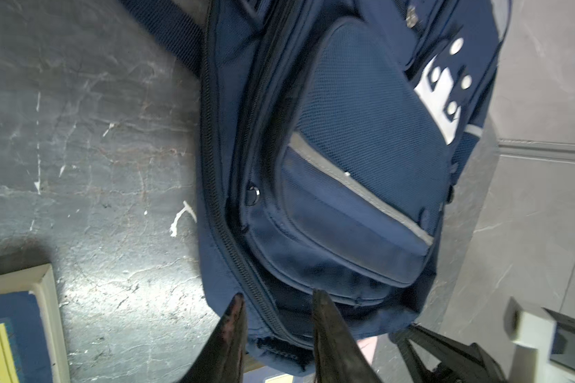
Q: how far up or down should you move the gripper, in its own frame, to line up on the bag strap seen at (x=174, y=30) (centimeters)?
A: 10.0 up
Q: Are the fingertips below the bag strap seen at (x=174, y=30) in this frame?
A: yes
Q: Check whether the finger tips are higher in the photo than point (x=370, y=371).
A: yes
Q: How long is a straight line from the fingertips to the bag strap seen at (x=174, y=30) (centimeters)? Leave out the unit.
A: 15.9
